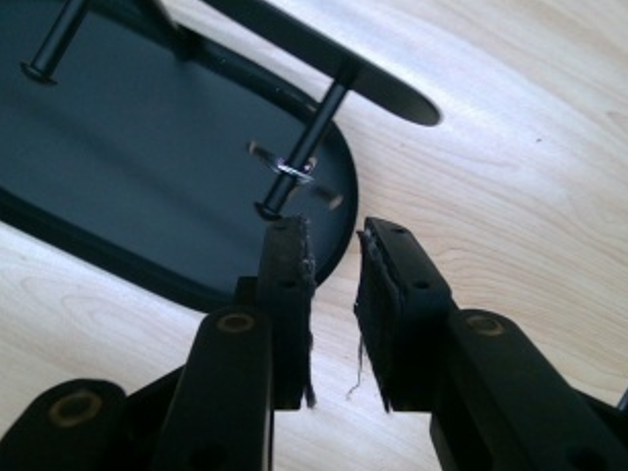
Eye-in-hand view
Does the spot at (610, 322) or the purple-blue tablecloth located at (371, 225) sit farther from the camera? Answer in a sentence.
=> I can't answer that: there isn't a purple-blue tablecloth in the photo.
